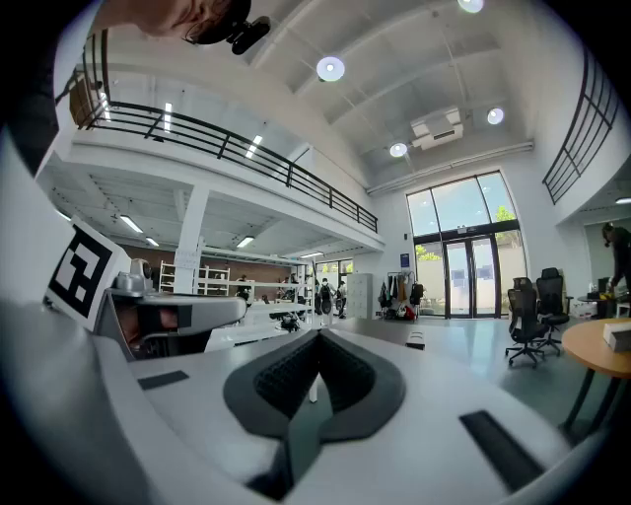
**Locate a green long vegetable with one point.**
Not in this picture.

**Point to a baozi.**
Baozi not found.

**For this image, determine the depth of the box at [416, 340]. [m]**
0.84

